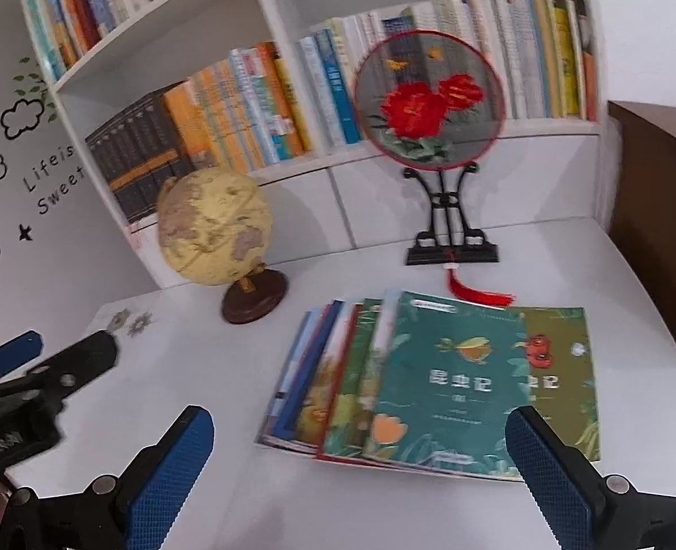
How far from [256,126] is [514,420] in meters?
0.62

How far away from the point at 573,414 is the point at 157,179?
0.79m

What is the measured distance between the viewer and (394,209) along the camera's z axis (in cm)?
61.4

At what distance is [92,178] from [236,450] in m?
0.65

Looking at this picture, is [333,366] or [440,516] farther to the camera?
[333,366]

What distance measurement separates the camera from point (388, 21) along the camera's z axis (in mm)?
455

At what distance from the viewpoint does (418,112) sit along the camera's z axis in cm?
43.2

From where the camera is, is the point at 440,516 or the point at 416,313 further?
the point at 416,313

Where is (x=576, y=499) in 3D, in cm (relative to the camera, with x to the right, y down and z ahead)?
(5.6, 5.1, 5.5)

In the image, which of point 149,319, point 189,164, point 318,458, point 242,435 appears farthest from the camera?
point 149,319

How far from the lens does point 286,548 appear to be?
27.7 cm

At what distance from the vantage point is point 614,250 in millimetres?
459

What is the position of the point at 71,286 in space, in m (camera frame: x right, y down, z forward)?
(-1.421, 0.019, 1.460)

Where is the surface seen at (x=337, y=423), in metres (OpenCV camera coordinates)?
(-0.001, 0.154, 0.340)

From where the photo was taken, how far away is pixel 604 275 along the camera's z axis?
42.8 cm

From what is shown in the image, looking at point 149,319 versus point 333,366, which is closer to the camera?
point 333,366

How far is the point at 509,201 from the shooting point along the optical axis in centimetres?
56.4

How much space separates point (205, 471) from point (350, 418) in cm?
21.7

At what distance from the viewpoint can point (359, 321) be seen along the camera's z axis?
0.45 meters

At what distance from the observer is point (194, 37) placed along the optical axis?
2.005ft

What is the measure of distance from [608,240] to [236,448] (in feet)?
2.23

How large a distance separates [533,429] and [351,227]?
580 mm

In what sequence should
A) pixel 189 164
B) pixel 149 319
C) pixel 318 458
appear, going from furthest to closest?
pixel 149 319 → pixel 189 164 → pixel 318 458
